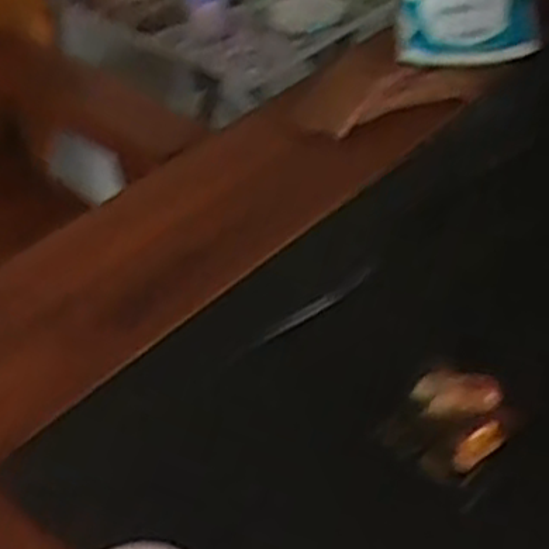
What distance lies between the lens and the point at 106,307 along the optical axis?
84.8 centimetres

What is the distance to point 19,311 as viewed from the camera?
2.708ft

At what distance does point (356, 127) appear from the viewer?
977 millimetres

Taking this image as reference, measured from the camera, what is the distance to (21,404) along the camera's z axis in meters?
0.77

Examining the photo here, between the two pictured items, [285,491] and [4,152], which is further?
[4,152]

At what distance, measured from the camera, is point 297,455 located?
676 mm

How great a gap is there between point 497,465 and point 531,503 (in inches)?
1.38

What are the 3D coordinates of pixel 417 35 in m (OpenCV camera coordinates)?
(0.161, -0.268, 1.053)

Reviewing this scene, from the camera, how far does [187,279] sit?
0.86m

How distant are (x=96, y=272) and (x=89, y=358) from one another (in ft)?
0.33

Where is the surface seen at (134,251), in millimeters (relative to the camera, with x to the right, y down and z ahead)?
(-121, -20, 849)

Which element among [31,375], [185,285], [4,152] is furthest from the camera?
[4,152]

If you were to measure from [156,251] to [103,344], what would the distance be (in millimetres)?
110

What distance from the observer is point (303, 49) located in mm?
1509

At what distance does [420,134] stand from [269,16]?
1.862ft

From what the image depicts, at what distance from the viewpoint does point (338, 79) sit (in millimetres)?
1077

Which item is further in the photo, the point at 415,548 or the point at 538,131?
the point at 538,131

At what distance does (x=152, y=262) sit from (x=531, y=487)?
0.39m

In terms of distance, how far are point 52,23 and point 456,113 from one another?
35.93 inches

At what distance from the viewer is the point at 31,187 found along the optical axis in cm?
153.2

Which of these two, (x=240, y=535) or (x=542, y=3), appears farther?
(x=542, y=3)

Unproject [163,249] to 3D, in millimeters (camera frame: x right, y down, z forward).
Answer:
(-96, -21, 849)

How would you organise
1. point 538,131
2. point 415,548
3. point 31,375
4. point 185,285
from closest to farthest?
point 415,548
point 31,375
point 185,285
point 538,131
